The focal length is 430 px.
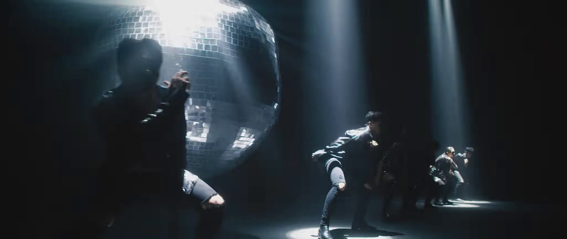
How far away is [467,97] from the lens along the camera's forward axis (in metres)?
10.1

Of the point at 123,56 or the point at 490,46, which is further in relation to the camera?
the point at 490,46

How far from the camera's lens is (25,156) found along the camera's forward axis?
8.74 feet

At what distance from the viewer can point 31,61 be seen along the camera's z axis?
2.52m

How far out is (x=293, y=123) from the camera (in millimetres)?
7414

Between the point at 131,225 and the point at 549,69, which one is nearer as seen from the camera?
the point at 131,225

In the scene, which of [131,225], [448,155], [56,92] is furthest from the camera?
[448,155]

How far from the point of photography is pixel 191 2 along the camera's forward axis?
1.77 m

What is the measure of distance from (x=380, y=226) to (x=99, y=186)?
3508 millimetres

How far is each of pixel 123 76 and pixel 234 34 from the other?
1.49ft

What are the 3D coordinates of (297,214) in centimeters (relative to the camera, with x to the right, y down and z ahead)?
(18, 124, 567)

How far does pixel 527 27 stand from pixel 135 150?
369 inches

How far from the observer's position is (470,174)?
10820 millimetres

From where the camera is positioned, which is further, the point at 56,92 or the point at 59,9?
the point at 59,9

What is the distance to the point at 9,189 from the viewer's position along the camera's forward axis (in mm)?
2656

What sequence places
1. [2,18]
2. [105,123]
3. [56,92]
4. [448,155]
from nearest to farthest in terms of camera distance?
[105,123], [56,92], [2,18], [448,155]

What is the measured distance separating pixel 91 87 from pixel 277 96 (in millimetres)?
774

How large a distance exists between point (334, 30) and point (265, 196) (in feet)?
10.0

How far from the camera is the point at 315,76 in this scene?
24.8 feet

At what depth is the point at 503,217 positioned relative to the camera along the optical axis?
5672 mm

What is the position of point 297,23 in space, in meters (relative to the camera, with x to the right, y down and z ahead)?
(0.22, -1.47, 6.66)

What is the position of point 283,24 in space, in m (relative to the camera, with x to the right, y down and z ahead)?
(0.00, -1.32, 6.04)

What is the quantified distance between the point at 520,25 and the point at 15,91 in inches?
364
